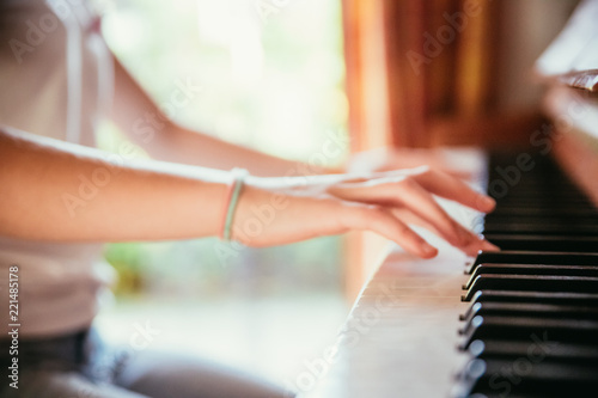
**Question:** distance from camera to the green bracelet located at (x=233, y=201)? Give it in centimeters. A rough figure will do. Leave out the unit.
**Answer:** 59

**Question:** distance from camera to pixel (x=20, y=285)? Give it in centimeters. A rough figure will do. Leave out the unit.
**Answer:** 71

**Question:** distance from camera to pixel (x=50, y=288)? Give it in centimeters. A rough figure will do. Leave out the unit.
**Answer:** 73

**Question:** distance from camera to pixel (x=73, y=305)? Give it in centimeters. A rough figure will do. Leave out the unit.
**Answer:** 74

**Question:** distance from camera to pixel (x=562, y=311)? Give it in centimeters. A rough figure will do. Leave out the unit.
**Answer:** 48

